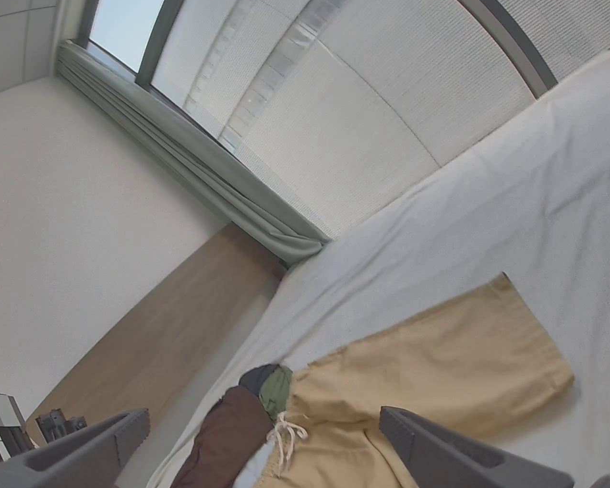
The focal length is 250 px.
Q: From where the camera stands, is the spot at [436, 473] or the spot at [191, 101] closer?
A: the spot at [436, 473]
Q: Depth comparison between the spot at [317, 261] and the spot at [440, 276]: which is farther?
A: the spot at [317, 261]
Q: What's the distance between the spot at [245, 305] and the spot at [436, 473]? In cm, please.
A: 128 cm
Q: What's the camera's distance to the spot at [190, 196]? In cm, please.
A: 142 cm
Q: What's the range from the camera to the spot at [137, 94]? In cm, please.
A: 118 cm
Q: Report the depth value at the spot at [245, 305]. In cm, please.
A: 125 cm
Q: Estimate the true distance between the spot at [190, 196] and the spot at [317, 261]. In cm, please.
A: 87 cm
